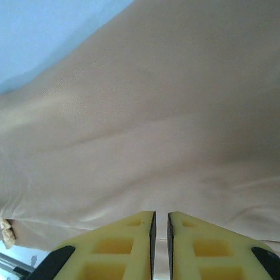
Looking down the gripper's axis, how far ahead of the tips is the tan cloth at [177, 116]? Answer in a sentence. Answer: The forward distance from the fingertips along the gripper's axis to the tan cloth at [177, 116] is 1.3in.
